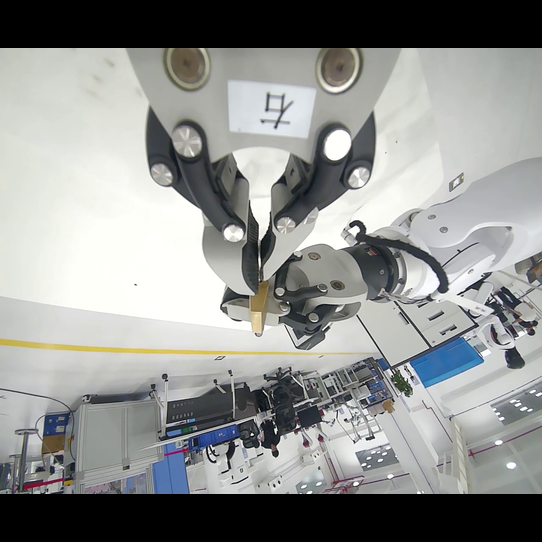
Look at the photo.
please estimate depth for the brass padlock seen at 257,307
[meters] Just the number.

0.14

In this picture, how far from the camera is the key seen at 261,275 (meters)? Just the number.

0.12

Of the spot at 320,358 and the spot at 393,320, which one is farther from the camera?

spot at 320,358

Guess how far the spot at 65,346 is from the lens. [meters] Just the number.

1.51

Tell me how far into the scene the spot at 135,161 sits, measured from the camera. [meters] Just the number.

0.21

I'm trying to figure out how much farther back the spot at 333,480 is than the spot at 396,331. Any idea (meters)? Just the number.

3.86

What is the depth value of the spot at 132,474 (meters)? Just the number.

2.24

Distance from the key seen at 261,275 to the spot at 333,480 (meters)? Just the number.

8.50

